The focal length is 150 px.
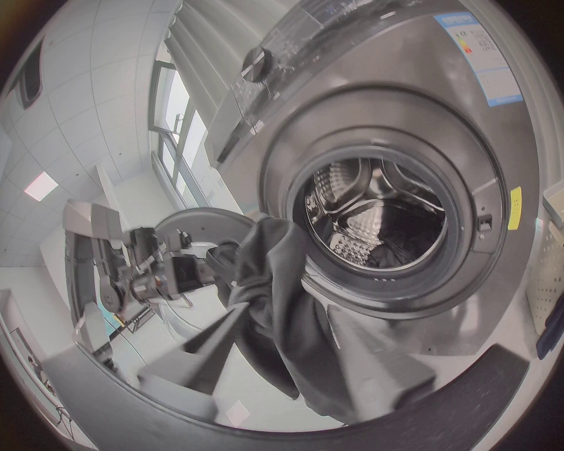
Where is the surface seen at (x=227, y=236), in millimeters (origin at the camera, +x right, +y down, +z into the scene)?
(-125, 27, 337)

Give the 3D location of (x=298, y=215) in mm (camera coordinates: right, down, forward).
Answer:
(36, -22, 341)

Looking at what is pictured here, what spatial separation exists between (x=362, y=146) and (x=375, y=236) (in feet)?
1.524

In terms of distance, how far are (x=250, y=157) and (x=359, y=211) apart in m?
0.423

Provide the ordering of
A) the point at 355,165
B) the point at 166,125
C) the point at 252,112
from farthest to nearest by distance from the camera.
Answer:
the point at 166,125, the point at 355,165, the point at 252,112

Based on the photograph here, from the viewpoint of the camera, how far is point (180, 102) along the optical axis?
1.452 m

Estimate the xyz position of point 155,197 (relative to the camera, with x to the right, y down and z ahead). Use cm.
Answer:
(-282.3, -62.7, 277.3)

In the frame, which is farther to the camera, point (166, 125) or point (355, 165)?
point (166, 125)

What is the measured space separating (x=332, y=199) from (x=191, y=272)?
530 millimetres

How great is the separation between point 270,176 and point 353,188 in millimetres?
320

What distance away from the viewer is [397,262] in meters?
0.350

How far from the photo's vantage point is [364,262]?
484 mm

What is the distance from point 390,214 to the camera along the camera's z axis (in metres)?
0.447

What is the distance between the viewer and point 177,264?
0.162 m

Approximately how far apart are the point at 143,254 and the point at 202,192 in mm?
2648

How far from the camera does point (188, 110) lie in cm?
143.9

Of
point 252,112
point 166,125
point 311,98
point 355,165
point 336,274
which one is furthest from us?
point 166,125

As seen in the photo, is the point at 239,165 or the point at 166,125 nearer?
the point at 239,165

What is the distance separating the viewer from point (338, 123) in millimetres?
170

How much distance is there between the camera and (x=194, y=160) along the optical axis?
6.845 ft

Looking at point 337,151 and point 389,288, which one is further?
point 389,288

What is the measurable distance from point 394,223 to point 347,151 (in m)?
0.416

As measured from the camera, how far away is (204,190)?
2415 mm
